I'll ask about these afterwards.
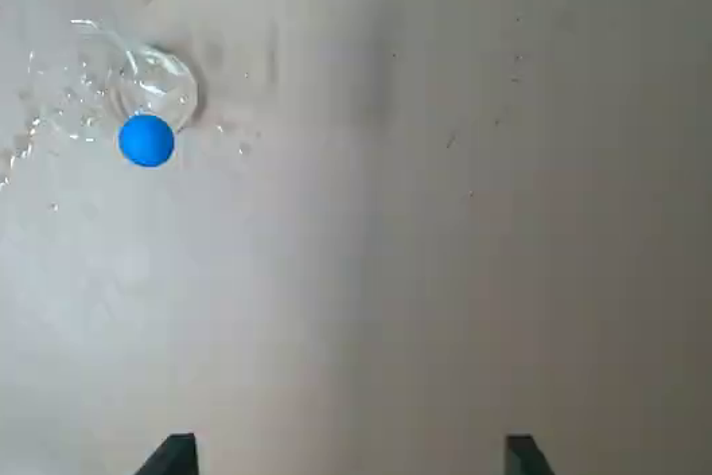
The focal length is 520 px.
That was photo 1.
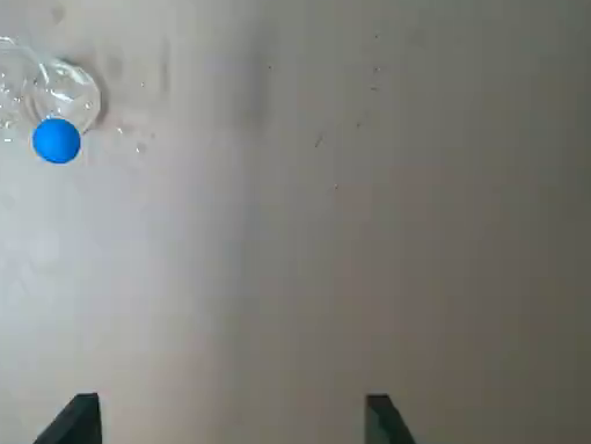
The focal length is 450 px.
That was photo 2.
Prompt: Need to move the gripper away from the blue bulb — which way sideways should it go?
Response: right

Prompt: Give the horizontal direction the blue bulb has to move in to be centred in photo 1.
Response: right

